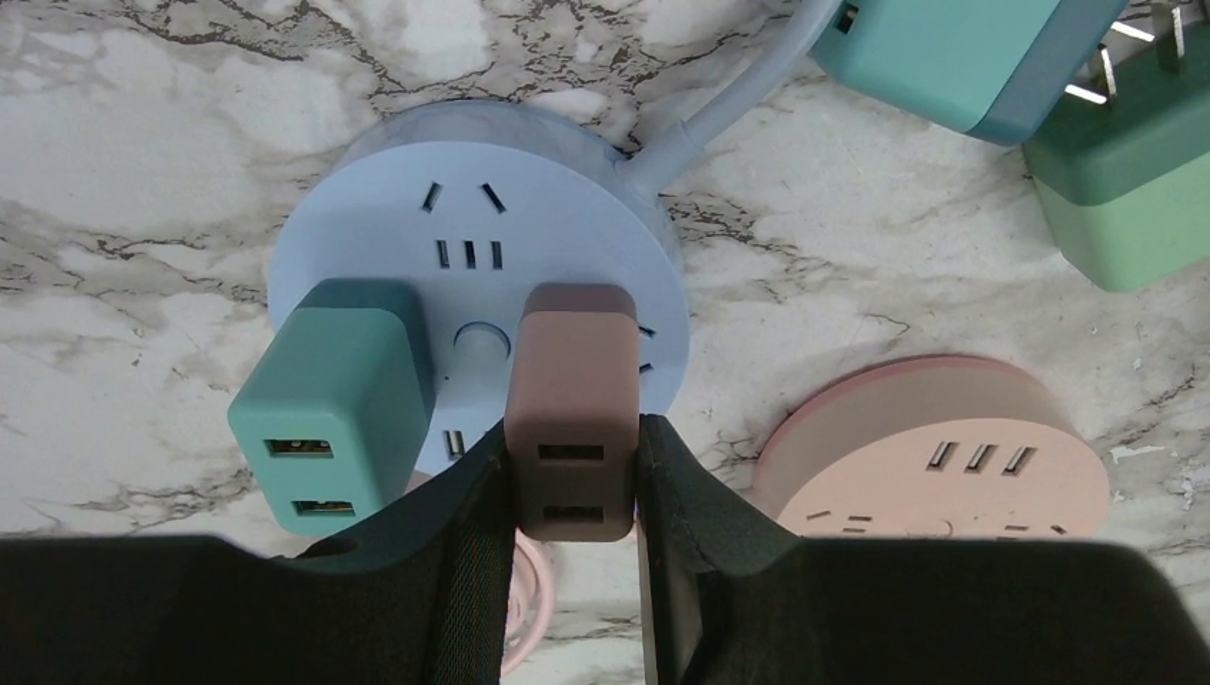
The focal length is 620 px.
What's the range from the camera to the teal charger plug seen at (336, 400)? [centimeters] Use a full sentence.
The range from the camera to the teal charger plug seen at (336, 400) is 11.6 cm.
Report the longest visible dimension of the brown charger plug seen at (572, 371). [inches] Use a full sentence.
At its longest, the brown charger plug seen at (572, 371) measures roughly 2.0 in.
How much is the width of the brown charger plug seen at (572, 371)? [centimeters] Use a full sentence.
The true width of the brown charger plug seen at (572, 371) is 2.5 cm.
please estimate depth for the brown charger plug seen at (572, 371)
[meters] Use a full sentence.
The camera sees the brown charger plug seen at (572, 371) at a depth of 0.124 m.
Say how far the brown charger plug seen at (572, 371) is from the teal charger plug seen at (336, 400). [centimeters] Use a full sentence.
The Euclidean distance from the brown charger plug seen at (572, 371) to the teal charger plug seen at (336, 400) measures 4.5 cm.
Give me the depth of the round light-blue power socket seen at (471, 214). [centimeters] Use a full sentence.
Looking through the camera, the round light-blue power socket seen at (471, 214) is about 13.8 cm away.
